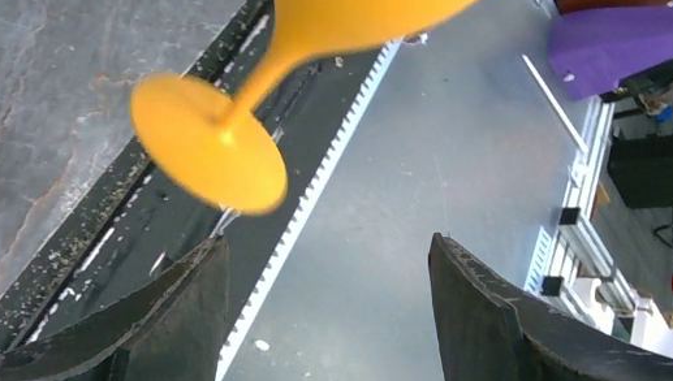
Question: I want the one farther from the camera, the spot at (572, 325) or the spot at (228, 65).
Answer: spot at (228, 65)

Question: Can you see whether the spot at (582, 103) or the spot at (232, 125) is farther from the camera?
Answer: spot at (582, 103)

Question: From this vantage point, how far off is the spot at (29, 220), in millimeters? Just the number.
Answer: 320

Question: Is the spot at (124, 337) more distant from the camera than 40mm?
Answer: Yes

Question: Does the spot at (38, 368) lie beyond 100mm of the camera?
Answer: No

